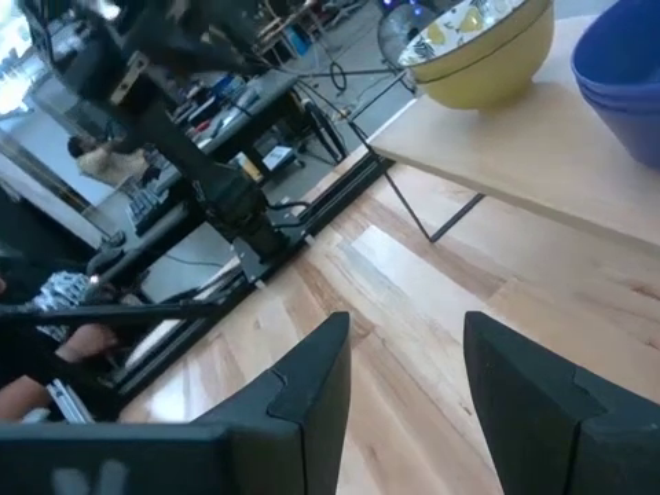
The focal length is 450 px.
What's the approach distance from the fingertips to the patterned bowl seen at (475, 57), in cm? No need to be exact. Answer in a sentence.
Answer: Measured along the approach axis, the fingertips are short of the patterned bowl seen at (475, 57) by 23 cm.
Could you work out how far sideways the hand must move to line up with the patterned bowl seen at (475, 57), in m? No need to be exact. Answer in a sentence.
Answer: The arm's lateral step to align the jaws with the patterned bowl seen at (475, 57) is 0.06 m to the right.
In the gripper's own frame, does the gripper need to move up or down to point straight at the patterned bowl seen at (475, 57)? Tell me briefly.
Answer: Shift up.
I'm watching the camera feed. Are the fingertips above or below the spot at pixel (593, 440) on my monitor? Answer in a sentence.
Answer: The fingertips appear above the spot at pixel (593, 440) in the image.
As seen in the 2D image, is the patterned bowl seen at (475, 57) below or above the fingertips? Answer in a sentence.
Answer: In the 2D image, the patterned bowl seen at (475, 57) is above the fingertips.
